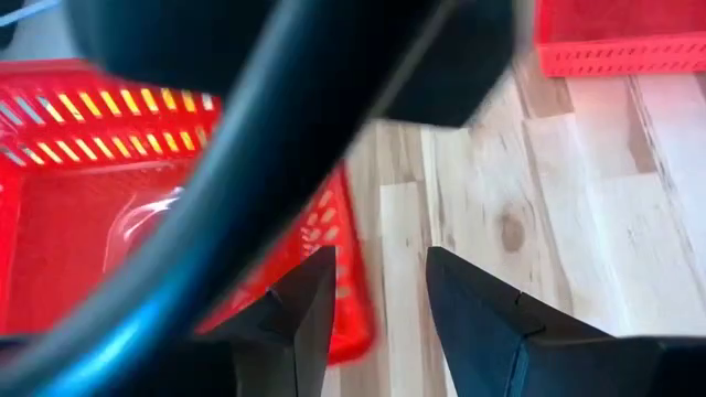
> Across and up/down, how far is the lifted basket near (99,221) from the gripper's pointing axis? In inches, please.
Aligning the claw with the lifted basket near (99,221) in the gripper's frame takes 9.9 inches left and 2.9 inches down.
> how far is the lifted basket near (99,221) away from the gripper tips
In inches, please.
The distance separating the lifted basket near (99,221) from the fingertips is 13.2 inches.
